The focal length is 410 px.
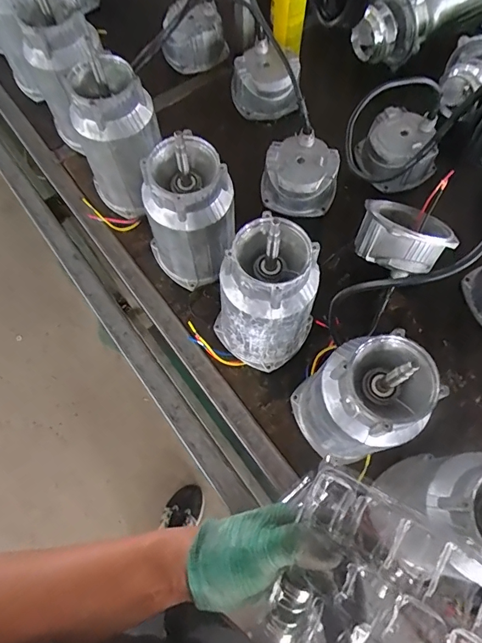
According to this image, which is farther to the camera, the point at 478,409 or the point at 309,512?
the point at 478,409

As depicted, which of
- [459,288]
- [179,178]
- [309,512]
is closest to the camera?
[309,512]

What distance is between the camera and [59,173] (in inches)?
31.28

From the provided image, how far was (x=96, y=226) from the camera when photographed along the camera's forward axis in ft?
2.473

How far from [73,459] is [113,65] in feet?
4.356

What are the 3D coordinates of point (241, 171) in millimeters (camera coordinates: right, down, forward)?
(2, -281, 772)

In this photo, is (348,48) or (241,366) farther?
(348,48)

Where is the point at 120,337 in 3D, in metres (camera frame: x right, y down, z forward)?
(-0.191, 0.025, 0.655)

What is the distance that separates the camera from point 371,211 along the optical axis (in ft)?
2.043

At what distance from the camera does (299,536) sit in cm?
29.0

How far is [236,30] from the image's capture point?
33.30 inches

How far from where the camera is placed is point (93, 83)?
0.579 metres

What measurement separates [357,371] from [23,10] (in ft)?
2.313

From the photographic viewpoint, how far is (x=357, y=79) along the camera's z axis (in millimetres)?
826

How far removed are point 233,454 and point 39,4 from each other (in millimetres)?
1141

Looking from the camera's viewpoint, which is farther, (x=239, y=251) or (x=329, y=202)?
(x=329, y=202)

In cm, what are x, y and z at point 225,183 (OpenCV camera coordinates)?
(-2.0, -17.7, 53.0)

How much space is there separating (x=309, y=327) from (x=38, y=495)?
1.303 meters

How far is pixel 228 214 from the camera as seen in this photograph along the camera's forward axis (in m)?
0.562

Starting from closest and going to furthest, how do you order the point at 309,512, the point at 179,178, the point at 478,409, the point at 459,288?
the point at 309,512 < the point at 179,178 < the point at 478,409 < the point at 459,288

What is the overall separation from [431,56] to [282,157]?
429 millimetres

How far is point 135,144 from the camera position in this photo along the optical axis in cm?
60.3

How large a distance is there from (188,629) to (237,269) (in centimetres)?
34.7
